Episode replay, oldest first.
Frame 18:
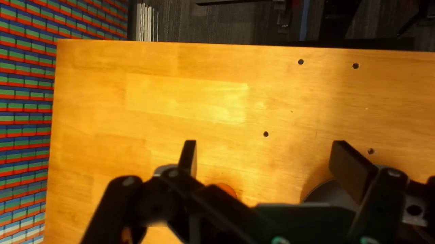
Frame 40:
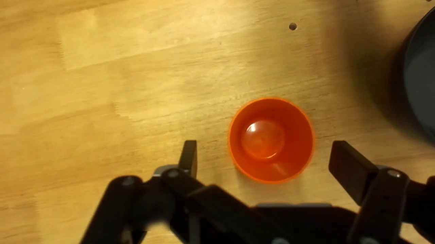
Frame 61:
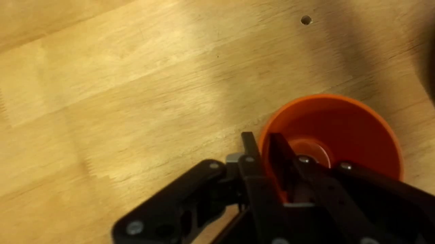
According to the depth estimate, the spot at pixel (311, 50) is 23.4 centimetres from the camera.
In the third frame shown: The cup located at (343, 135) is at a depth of 18.8 centimetres.
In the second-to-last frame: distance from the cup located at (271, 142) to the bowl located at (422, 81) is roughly 18.4 centimetres
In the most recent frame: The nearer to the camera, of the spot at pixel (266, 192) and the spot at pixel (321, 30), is the spot at pixel (266, 192).
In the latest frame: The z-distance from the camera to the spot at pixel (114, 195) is 22.4 centimetres.
